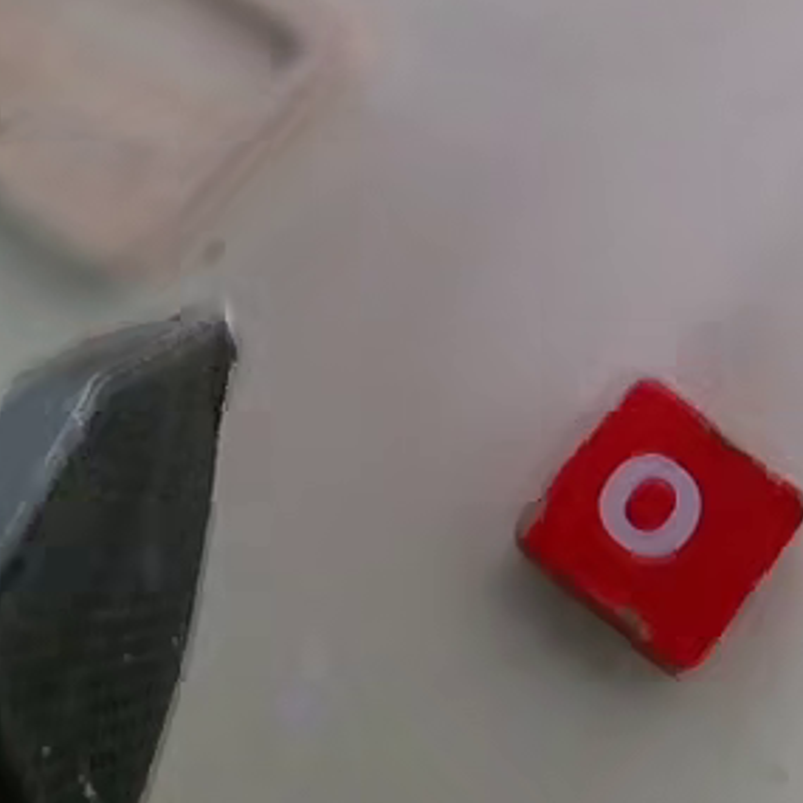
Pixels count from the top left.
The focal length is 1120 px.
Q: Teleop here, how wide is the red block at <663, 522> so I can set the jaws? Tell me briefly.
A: About 1.2 in, judging by the image.
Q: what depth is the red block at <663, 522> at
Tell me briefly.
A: Looks like 6.1 in.
